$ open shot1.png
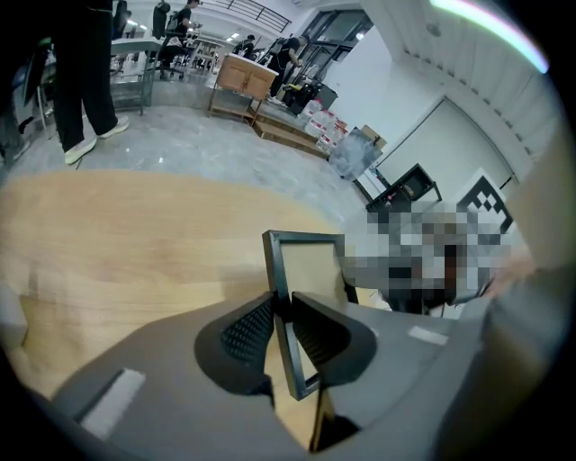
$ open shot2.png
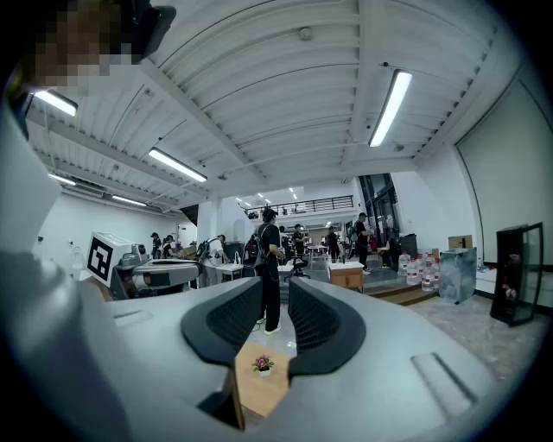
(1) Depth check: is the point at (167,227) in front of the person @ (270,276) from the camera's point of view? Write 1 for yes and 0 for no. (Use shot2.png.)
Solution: 0
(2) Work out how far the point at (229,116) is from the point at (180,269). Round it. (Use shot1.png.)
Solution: Roughly 7 feet in a straight line.
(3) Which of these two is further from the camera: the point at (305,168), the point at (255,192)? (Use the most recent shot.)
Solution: It would be the point at (255,192).
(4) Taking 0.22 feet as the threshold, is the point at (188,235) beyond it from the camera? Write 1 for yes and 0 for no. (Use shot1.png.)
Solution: 1
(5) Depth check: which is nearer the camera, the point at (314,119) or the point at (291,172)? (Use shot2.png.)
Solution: The point at (314,119) is closer to the camera.
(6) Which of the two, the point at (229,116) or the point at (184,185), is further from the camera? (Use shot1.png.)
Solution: The point at (229,116) is more distant.
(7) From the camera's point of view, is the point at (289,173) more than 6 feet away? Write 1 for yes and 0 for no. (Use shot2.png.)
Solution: 1
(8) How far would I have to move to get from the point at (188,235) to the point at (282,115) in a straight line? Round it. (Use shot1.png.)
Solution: Roughly 9 feet in a straight line.
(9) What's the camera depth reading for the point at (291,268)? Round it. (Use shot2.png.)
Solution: Looks like 8 feet.
